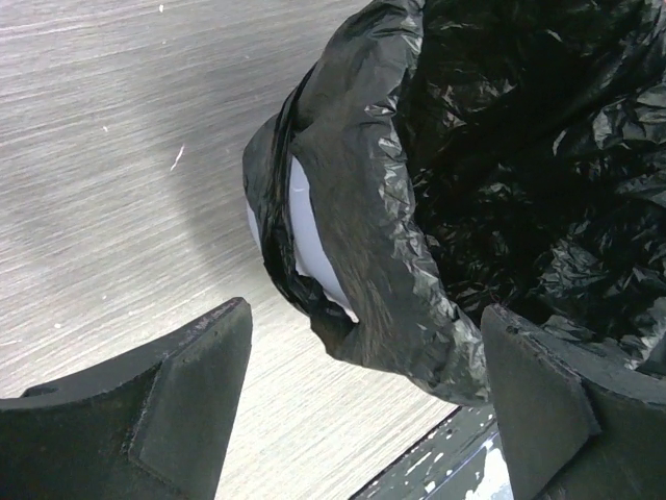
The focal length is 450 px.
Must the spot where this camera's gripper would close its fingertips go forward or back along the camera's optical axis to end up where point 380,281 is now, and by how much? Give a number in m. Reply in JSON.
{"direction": "forward", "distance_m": 0.031}

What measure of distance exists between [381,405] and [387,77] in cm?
39.7

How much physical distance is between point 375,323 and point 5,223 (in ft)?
0.977

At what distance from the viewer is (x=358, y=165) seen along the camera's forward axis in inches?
6.62

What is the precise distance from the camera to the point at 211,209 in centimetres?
40.5

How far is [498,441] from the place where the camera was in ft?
1.808

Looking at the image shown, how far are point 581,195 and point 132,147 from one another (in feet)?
1.166

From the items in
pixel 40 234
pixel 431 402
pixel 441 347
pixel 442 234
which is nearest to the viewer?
pixel 441 347

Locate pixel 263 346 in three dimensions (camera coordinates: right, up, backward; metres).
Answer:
(-0.063, -0.090, -0.425)

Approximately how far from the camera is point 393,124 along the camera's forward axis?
16.2 centimetres

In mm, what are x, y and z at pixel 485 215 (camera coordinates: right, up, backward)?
(137, 31, -393)

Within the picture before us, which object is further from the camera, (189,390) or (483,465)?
(483,465)

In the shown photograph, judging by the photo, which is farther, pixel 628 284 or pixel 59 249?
pixel 59 249

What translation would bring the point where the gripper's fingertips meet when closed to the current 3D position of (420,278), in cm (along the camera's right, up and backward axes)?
(2.2, 0.8, -1.8)

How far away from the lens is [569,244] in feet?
1.018

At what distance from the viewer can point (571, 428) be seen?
3.05 inches

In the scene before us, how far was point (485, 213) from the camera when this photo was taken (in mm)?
391

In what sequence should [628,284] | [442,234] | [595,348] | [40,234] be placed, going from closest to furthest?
1. [595,348]
2. [628,284]
3. [40,234]
4. [442,234]

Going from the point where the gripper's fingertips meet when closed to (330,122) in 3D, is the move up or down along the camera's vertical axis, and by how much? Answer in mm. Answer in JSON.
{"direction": "up", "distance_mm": 70}

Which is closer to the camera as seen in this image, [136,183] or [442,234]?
[136,183]

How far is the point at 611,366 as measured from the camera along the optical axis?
84 millimetres

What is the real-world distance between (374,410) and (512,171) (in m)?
0.286

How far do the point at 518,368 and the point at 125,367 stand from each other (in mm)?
87

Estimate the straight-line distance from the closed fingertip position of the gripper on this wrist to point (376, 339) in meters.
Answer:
0.054

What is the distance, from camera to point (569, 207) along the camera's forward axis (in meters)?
0.334

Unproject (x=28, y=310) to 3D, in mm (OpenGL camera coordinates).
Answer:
(-223, -45, -348)

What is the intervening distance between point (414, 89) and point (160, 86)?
0.691 feet
